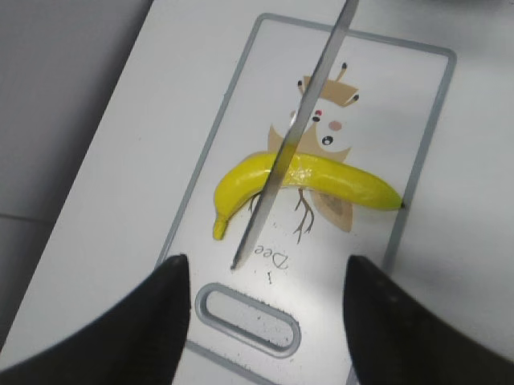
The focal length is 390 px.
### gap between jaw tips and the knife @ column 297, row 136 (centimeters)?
The gap is 29.5 cm.

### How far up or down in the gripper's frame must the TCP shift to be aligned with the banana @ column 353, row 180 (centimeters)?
The TCP, moving up or down in the tool frame to center on the banana @ column 353, row 180, needs to go 5.1 cm down.

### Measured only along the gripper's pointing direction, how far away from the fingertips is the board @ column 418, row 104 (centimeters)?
Approx. 28.3 cm.

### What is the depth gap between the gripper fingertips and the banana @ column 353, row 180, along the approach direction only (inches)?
9.1 in more.

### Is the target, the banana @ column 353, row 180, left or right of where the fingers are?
Hmm, right.

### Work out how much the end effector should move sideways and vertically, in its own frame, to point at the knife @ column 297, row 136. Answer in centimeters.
The sideways and vertical offset from the gripper's axis to the knife @ column 297, row 136 is 3.5 cm to the right and 2.6 cm down.

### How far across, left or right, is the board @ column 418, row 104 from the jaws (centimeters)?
Roughly 14.9 cm to the right for the board @ column 418, row 104.

